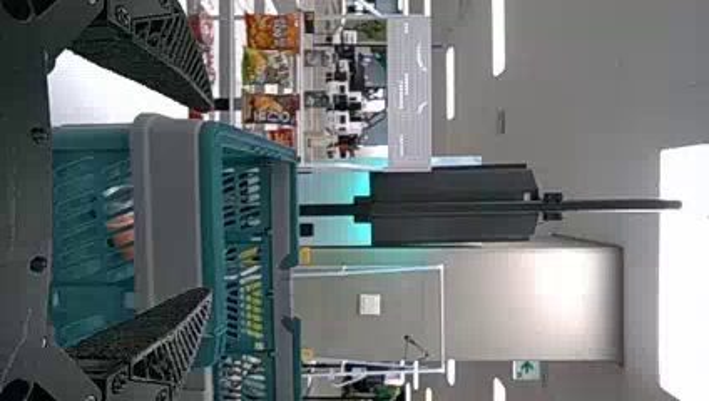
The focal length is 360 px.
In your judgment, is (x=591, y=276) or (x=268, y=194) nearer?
(x=268, y=194)

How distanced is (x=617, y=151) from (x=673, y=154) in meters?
0.51

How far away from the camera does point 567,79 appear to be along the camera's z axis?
284.7cm

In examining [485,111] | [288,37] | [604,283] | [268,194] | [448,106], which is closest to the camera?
[268,194]

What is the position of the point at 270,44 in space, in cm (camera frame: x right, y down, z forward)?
(-36.0, -65.9, 153.3)

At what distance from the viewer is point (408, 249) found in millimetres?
2248

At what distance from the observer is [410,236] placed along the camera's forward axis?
157.6 centimetres

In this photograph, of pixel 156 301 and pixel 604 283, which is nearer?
pixel 156 301

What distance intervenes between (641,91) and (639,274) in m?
1.09

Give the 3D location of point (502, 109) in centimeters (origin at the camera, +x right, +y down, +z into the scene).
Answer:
(163.4, -99.3, 399.1)

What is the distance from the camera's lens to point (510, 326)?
2.21 meters

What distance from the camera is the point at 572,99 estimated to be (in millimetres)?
2776

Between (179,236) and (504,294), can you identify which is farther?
(504,294)

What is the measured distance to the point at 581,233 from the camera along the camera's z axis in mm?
2574

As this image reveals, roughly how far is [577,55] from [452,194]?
2.10m

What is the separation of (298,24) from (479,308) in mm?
1868

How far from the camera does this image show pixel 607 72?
7.957 feet

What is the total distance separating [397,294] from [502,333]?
687mm

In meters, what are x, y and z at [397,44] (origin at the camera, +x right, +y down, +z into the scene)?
(0.193, -0.706, 1.643)

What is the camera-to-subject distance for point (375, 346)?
2250 millimetres

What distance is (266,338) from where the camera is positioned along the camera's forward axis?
559 millimetres

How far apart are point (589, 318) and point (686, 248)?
2.265 feet

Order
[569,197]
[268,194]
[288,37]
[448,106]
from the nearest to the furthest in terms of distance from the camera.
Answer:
[268,194] < [288,37] < [569,197] < [448,106]
